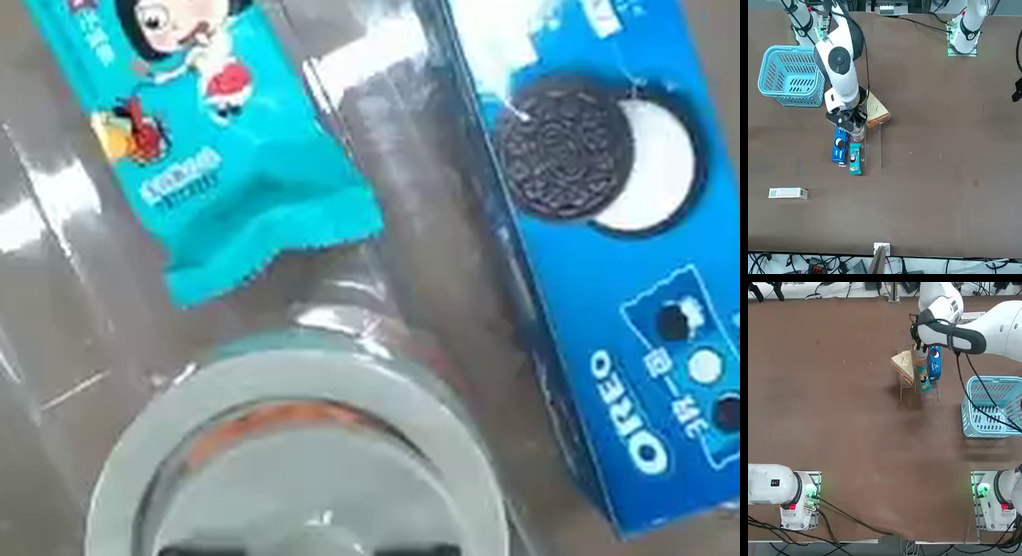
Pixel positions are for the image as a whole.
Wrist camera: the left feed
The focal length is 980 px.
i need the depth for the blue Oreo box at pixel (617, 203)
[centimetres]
The camera is separated from the blue Oreo box at pixel (617, 203) by 26.2 centimetres.
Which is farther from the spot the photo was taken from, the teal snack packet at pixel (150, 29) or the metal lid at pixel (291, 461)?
Depth comparison of the teal snack packet at pixel (150, 29) and the metal lid at pixel (291, 461): the farther is the teal snack packet.
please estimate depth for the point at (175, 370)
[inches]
The distance from the camera to the point at (175, 370) is 13.6 inches.
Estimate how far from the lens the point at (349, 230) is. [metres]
Relative to the camera, the point at (349, 230) sits at a depth of 0.240 metres.
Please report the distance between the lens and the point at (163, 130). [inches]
The depth of the point at (163, 130) is 8.6 inches.
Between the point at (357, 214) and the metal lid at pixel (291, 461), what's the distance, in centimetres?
Taking depth into account, the point at (357, 214) and the metal lid at pixel (291, 461) are 9.7 centimetres apart.
